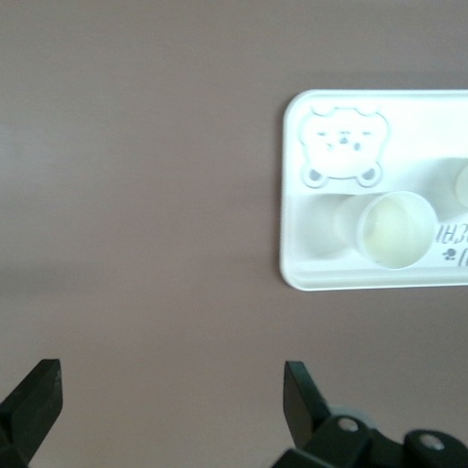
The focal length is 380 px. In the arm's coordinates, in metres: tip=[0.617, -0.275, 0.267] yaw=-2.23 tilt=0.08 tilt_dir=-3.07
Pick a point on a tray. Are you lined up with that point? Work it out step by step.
Tray: pixel (311, 263)
Going straight down, the gripper lands at: (174, 257)
Gap right in the picture: about 0.160 m
Gap up in the picture: about -0.012 m
Picture right, in the arm's axes = (cos(yaw), sin(yaw)) = (cos(-2.23), sin(-2.23)) = (-0.612, -0.790)
Picture up, in the arm's axes = (-sin(yaw), cos(yaw)) = (0.790, -0.612)
Move = gap right * picture right + gap up * picture up = 0.160 * (-0.612, -0.790) + (-0.012) * (0.790, -0.612) = (-0.107, -0.119) m
Target = tip + move = (0.617, -0.275) + (-0.107, -0.119) = (0.510, -0.394) m
Length of the move = sqrt((-0.107)^2 + (-0.119)^2) = 0.160 m
Lined up (within 0.02 m)? 0.160 >= 0.02, so no
